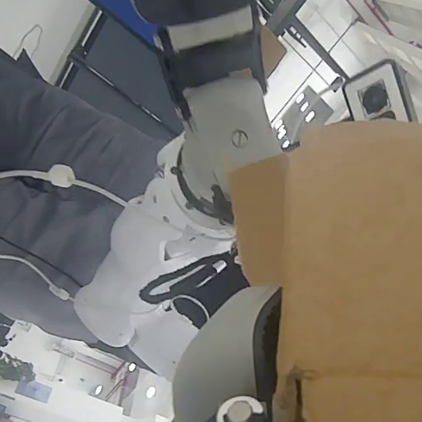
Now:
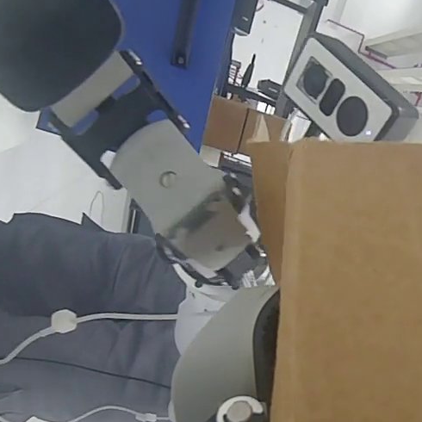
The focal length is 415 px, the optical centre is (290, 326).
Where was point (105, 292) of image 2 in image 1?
[25, 149]
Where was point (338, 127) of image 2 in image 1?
[357, 102]
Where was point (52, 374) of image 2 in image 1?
out of view
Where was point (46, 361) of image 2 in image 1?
out of view
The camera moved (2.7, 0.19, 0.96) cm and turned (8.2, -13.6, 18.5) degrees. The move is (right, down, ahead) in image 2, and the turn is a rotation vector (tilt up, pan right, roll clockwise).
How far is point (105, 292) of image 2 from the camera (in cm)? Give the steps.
Same point in image 1: (25, 149)
Lens distortion: too large to triangulate
Depth by eye ≈ 81.7 cm
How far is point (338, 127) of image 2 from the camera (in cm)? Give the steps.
Same point in image 1: (357, 102)
Lens distortion: small
Corrected for the turn = (357, 102) rotated by (-8.2, 13.6, -18.5) degrees = (388, 140)
Shift in x = 388 - 338 = 50 px
Pixels from centre = 388 - 290 = 98 px
Depth = (focal length · move right - pixels from centre · move ahead) / shift = (415 · 2.7 - 98 · 0.96) / 50 = (1120.5 - 94.08) / 50 = 1026.42 / 50 = 20.5 cm
